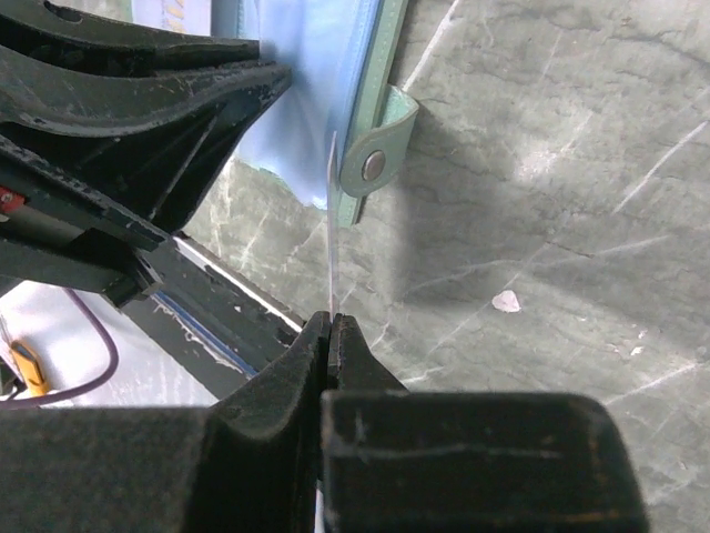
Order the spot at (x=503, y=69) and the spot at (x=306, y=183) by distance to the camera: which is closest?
The spot at (x=503, y=69), by the look of it.
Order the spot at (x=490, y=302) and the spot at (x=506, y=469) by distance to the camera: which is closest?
The spot at (x=506, y=469), by the look of it.
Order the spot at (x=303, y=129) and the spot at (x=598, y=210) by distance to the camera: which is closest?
The spot at (x=598, y=210), by the look of it.
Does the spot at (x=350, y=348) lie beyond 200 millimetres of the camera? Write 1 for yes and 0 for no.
0
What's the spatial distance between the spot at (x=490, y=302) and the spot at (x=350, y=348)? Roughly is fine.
They're about 87 millimetres apart.
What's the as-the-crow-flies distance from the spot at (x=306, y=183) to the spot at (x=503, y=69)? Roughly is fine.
Somewhere around 92 millimetres.
